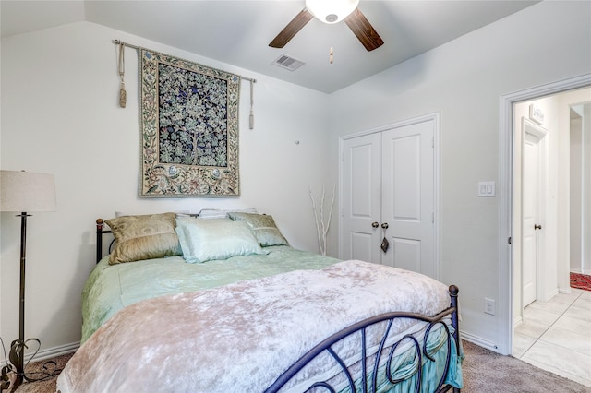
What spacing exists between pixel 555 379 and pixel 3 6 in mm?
4330

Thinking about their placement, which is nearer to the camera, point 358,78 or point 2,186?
point 2,186

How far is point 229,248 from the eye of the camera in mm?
2119

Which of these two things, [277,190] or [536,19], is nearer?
[536,19]

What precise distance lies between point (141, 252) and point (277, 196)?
5.71ft

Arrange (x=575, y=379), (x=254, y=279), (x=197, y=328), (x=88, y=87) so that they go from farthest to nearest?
(x=88, y=87), (x=575, y=379), (x=254, y=279), (x=197, y=328)

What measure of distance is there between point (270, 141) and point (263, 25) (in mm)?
1304

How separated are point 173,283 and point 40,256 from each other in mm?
1463

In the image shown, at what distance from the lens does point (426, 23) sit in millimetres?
2316

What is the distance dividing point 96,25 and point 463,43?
10.4 feet

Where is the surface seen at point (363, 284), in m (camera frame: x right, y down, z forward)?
(0.33, 0.43, 1.38)

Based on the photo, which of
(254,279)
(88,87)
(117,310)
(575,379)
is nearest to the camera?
(117,310)

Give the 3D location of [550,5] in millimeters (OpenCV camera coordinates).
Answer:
(1844, -1377, 2014)

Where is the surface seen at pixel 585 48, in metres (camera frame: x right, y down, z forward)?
(1.96, -1.00, 1.88)

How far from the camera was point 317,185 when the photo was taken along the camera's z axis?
3877 mm

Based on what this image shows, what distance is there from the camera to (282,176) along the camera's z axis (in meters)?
3.51

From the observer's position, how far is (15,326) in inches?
80.7

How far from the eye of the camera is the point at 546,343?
2.39 meters

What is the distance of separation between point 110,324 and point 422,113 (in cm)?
297

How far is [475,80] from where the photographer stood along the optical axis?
2434 millimetres

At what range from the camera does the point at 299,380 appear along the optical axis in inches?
35.0

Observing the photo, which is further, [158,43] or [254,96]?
[254,96]

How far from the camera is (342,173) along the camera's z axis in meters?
3.81
